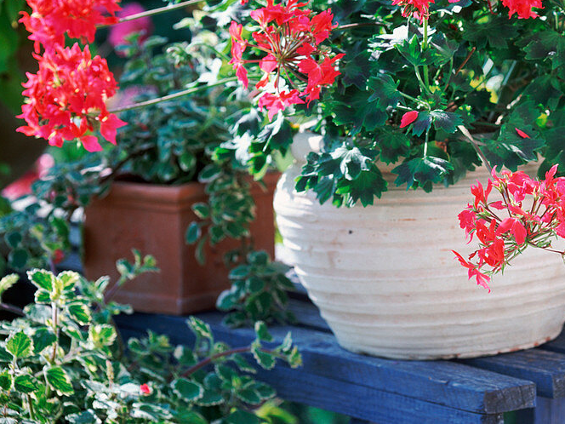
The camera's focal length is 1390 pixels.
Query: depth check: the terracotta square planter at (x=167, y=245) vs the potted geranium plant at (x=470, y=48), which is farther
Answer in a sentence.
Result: Of the terracotta square planter at (x=167, y=245) and the potted geranium plant at (x=470, y=48), the one with the larger depth is the terracotta square planter.
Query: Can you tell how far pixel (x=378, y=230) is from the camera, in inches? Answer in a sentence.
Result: Pixel (x=378, y=230) is at a depth of 47.1 in.
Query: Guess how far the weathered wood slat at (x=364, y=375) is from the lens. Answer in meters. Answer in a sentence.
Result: The weathered wood slat at (x=364, y=375) sits 1.242 m from the camera.
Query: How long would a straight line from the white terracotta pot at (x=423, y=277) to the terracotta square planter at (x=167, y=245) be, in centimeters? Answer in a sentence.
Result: A string stretched from the white terracotta pot at (x=423, y=277) to the terracotta square planter at (x=167, y=245) would measure 39.0 cm.
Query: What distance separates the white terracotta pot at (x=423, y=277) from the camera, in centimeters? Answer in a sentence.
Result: The white terracotta pot at (x=423, y=277) sits 119.1 cm from the camera.
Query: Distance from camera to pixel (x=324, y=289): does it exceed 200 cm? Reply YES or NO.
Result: NO
